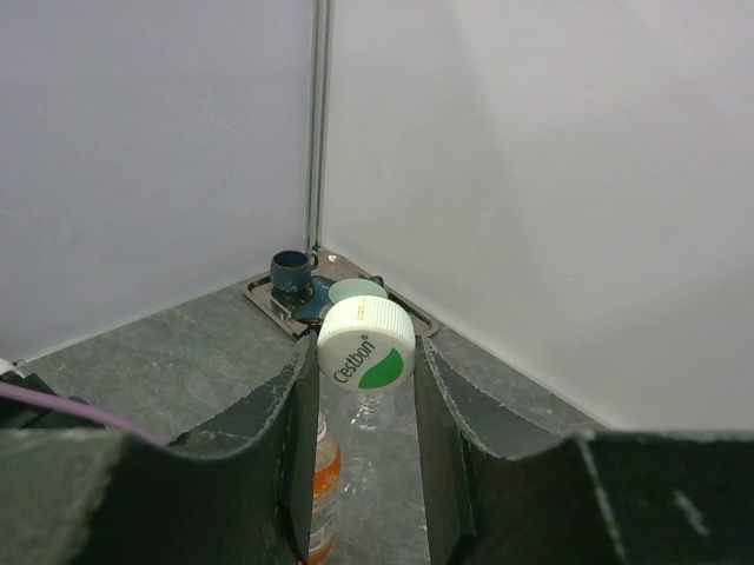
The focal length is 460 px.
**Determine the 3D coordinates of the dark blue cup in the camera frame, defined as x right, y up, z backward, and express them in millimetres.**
(-173, 33, -961)

